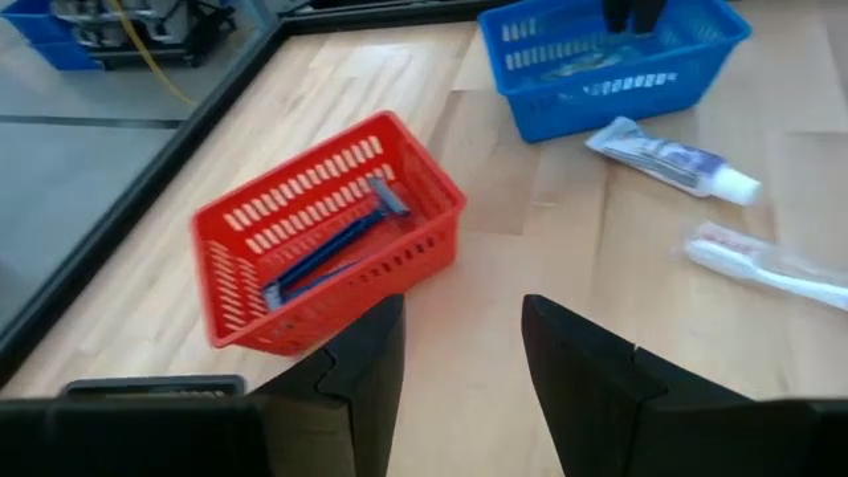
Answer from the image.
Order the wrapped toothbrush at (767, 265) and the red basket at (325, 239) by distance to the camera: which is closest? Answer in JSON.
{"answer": "wrapped toothbrush"}
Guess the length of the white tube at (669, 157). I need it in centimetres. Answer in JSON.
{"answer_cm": 10}
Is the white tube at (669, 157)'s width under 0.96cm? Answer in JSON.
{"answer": false}
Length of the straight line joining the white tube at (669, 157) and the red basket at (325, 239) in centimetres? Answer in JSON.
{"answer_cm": 23}
